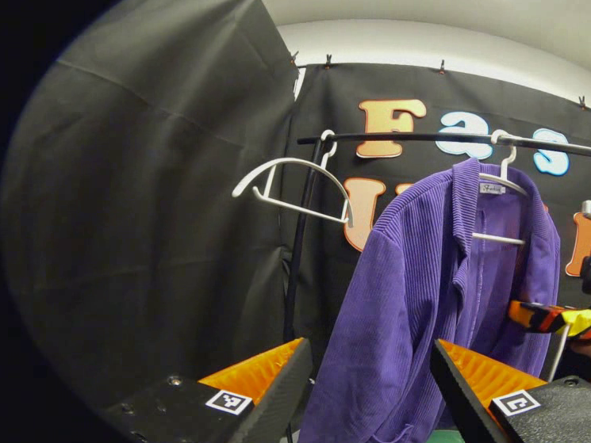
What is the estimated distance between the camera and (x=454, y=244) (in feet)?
0.755

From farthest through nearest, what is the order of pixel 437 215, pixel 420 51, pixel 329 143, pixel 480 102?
pixel 420 51
pixel 480 102
pixel 329 143
pixel 437 215

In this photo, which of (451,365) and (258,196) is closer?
(451,365)

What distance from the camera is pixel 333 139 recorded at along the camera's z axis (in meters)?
0.470

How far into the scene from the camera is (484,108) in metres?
0.697

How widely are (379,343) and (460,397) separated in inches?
6.32

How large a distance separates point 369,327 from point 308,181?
0.329 metres

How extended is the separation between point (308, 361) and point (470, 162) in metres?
0.306

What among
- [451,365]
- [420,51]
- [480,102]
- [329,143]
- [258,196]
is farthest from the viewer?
[420,51]

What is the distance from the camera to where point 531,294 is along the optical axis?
216 mm

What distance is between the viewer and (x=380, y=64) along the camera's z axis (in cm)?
92.3

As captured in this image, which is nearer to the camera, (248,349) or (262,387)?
(262,387)

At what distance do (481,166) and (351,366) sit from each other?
34.2cm

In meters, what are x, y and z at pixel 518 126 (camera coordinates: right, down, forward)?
(0.818, -0.443, 0.628)

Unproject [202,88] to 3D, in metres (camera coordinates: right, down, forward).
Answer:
(-0.279, -0.385, 0.558)

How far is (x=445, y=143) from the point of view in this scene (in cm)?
74.5

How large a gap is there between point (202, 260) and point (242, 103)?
55.1cm

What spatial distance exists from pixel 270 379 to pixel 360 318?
6.23 inches

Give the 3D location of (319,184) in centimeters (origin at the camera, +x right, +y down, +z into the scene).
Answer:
(8.9, -16.4, 97.8)

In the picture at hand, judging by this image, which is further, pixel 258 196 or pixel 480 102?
pixel 480 102

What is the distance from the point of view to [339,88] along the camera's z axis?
98.3 cm

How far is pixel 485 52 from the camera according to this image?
1.002 metres

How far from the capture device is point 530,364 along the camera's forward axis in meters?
0.186
